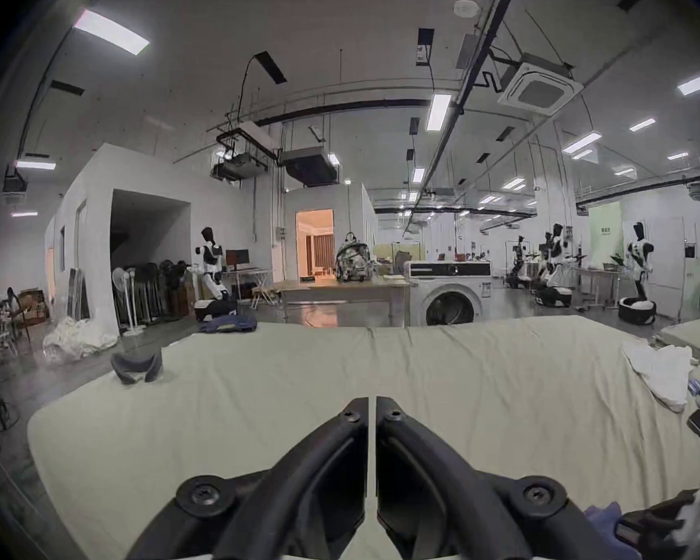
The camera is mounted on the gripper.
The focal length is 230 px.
Question: Compute the depth of the surface at <435, 285> in camera coordinates. Measure in m.
Answer: 1.49 metres

Question: Find the distance between the surface at <358, 237> and the camera. Measure in m.
Answer: 6.52 metres

Question: Distance of the surface at <345, 115> from the lens, in m?
Answer: 5.77 metres

Question: Please identify which of the surface at <496, 437> and the surface at <498, 122> is nearest the camera.
Answer: the surface at <496, 437>

Question: Compute the depth of the surface at <455, 231> in camera coordinates. Measure in m.
Answer: 7.15 metres

Question: How far does the camera sit from the surface at <314, 335>, in m?
Answer: 0.96 metres

Question: What's the straight distance from the surface at <498, 122> over to the surface at <345, 115>, in m?
Answer: 4.68 metres

